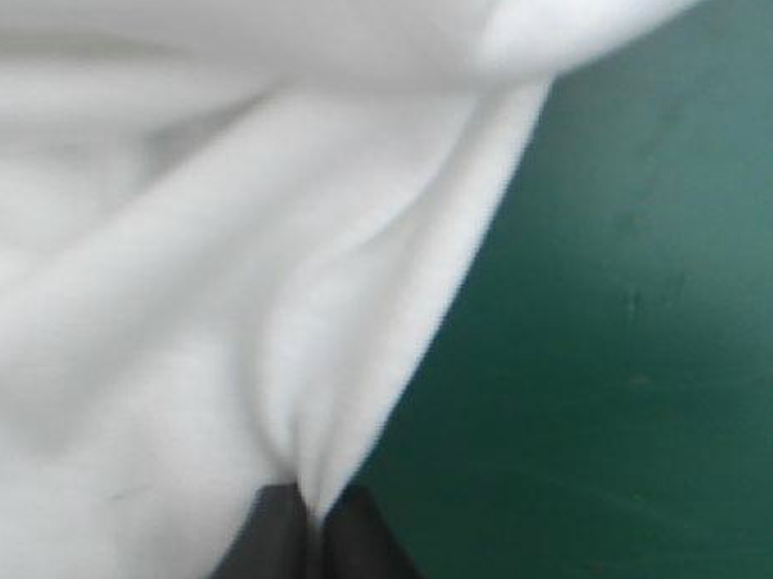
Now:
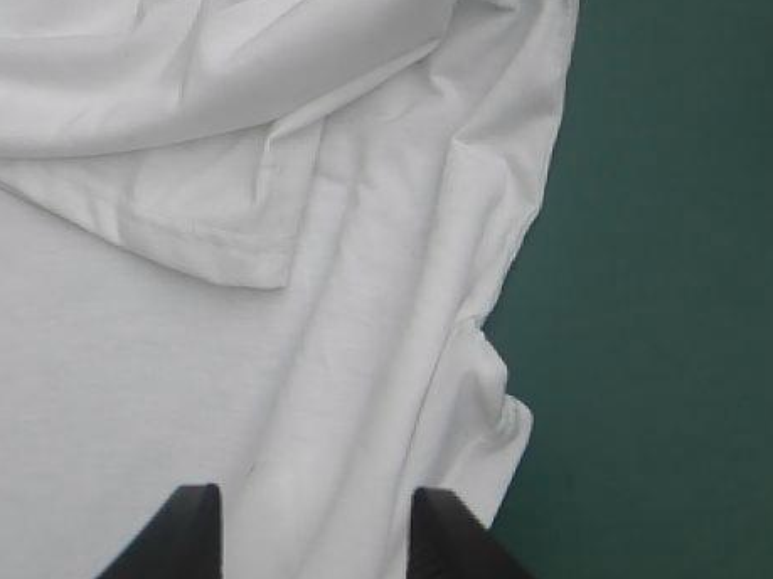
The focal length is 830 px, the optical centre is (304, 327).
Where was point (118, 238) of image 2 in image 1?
out of view
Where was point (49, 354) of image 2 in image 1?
out of view
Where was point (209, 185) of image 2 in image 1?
out of view
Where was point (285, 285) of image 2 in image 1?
out of view
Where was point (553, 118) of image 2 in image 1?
out of view
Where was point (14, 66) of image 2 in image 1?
out of view
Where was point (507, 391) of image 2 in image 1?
out of view
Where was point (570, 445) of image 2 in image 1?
out of view
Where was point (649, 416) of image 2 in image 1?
out of view
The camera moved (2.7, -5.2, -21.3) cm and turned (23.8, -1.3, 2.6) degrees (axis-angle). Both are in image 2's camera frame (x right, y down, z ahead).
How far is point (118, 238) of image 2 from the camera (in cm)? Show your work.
Same point in image 1: out of view, so can't triangulate
Depth by eye ~ 35.7 cm
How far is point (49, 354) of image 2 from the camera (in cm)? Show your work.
Same point in image 1: out of view, so can't triangulate
Depth by eye ~ 36.1 cm
